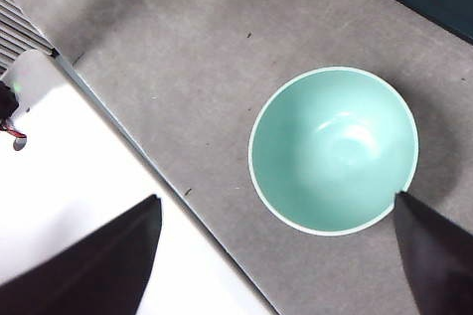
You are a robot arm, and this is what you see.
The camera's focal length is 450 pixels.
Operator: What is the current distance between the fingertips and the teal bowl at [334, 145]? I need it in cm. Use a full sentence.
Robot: The distance separating the teal bowl from the fingertips is 24.5 cm.
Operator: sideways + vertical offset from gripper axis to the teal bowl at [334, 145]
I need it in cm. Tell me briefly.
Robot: Move 4.6 cm to the right and 9.4 cm down.
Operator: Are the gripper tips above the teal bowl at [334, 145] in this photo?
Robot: No.
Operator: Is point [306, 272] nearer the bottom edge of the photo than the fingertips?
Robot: Yes.
